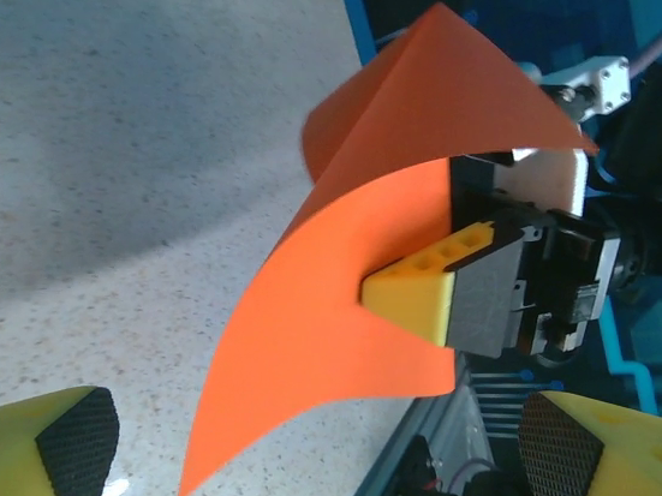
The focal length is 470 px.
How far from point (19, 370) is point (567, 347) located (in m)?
0.266

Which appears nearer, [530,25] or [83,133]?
[83,133]

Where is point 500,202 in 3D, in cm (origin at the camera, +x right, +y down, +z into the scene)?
(8.1, -2.2, 22.8)

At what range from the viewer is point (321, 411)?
1.414 feet

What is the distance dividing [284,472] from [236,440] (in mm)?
229

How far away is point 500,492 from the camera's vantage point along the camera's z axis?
0.441 m

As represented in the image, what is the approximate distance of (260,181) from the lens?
40.6 cm

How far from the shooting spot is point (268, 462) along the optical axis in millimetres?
365

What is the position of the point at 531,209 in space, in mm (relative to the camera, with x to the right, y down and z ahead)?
(91, -18, 216)

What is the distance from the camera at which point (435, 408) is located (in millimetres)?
641

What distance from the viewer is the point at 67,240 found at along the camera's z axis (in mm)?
257

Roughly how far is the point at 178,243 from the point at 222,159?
8.6 centimetres

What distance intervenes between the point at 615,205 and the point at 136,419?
11.80 inches

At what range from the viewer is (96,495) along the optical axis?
0.281ft

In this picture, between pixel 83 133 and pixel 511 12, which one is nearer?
pixel 83 133

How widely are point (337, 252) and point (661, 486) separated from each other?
0.135 meters

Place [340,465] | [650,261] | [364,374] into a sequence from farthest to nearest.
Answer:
[340,465] → [650,261] → [364,374]

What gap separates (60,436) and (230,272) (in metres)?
0.289

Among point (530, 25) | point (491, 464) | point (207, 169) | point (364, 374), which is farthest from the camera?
point (491, 464)

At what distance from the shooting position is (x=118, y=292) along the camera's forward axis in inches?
10.98

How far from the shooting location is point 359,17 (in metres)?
0.636

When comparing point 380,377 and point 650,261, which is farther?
point 650,261

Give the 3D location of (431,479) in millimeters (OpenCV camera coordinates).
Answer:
(122, 282, 576)
